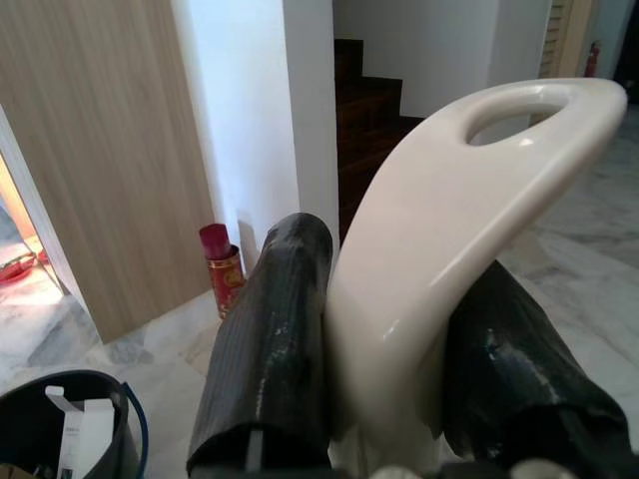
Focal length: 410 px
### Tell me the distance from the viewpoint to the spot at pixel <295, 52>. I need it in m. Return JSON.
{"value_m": 0.841}

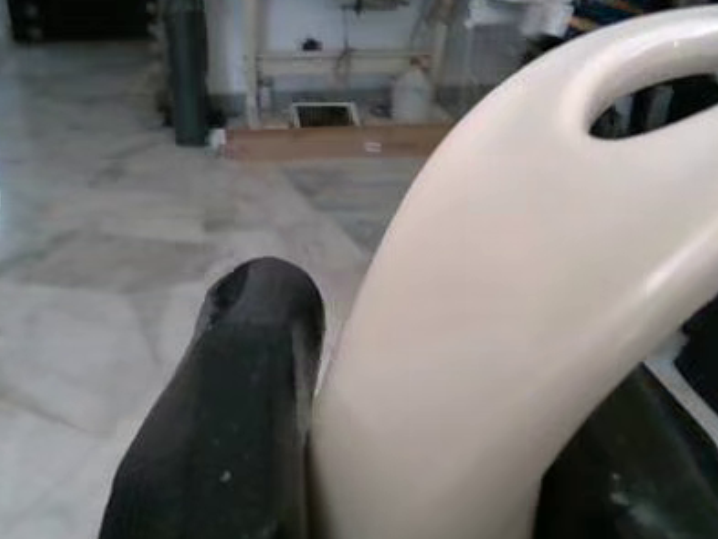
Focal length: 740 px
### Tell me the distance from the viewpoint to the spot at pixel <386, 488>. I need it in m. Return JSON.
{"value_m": 0.061}

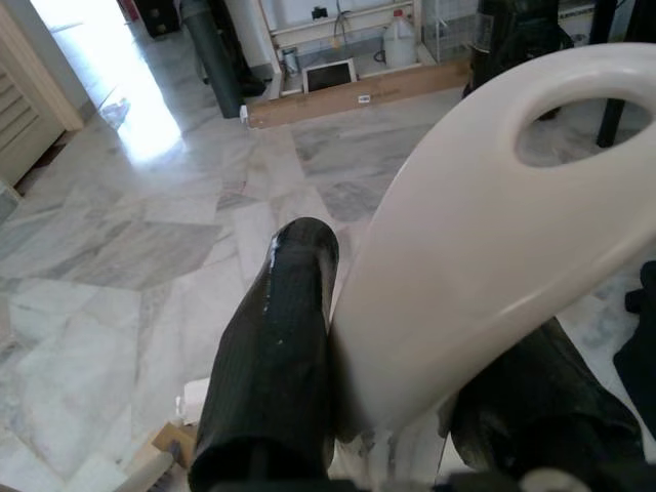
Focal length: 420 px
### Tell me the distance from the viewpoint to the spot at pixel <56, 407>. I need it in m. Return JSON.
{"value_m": 0.952}

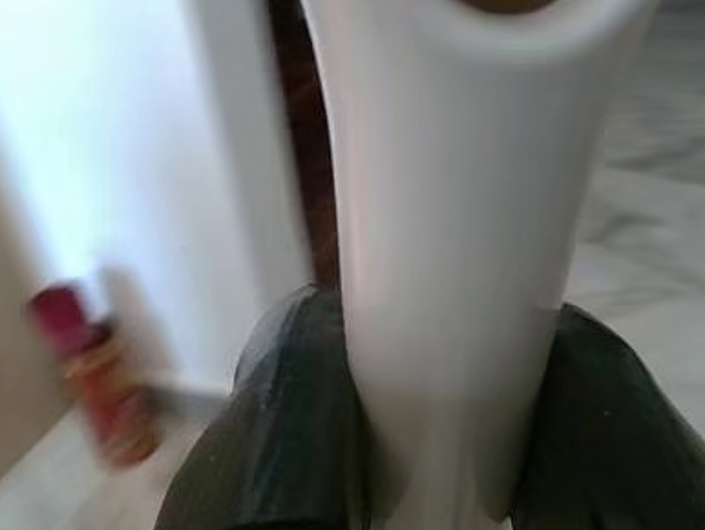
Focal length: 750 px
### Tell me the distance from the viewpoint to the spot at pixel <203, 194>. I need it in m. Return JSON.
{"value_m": 0.957}

